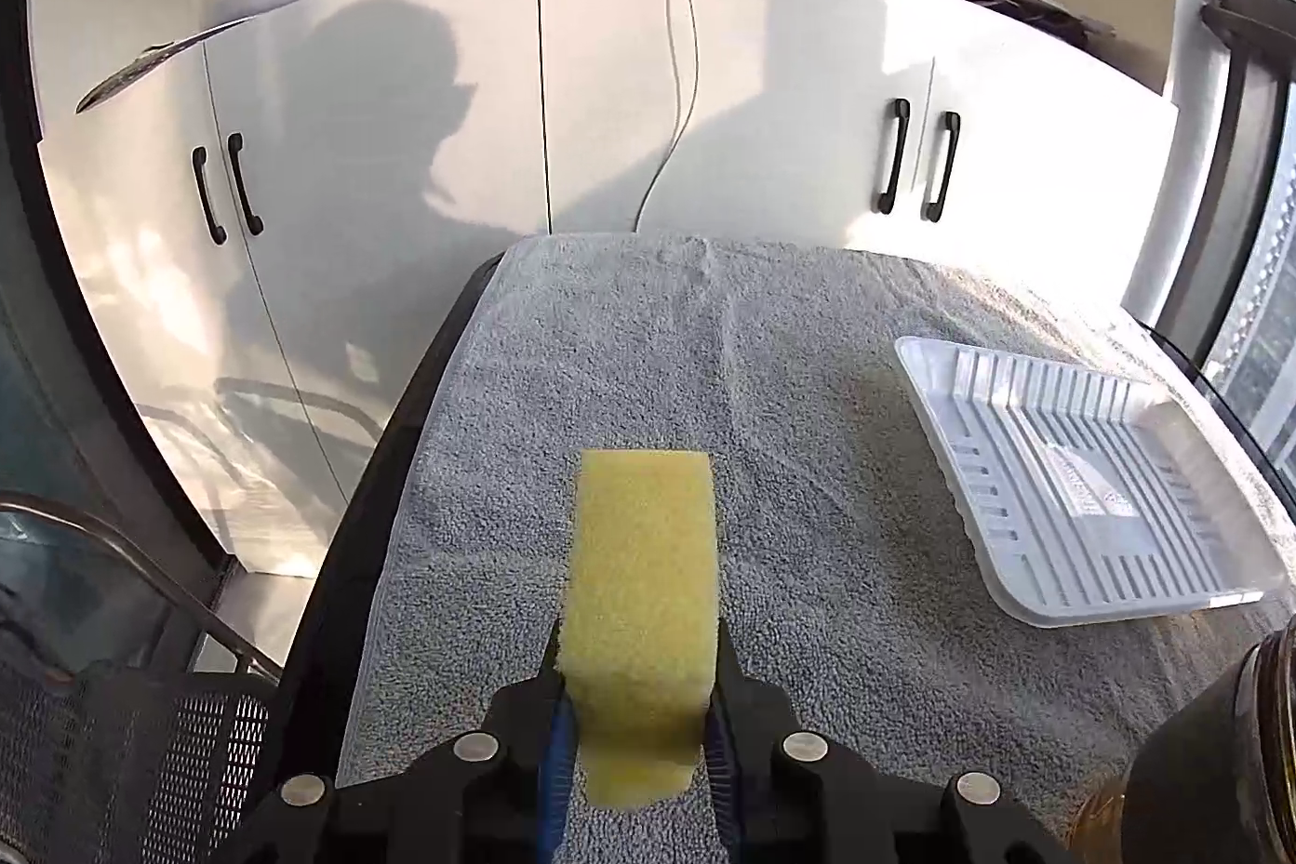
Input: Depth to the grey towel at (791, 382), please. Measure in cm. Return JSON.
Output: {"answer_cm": 31.8}
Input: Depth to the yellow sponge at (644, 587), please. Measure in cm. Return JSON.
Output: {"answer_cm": 9.9}
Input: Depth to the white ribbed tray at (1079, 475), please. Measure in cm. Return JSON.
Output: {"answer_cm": 26.9}
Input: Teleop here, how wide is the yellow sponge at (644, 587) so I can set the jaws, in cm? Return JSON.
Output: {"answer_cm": 2.7}
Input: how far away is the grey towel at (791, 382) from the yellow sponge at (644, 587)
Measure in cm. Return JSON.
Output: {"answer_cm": 24.9}
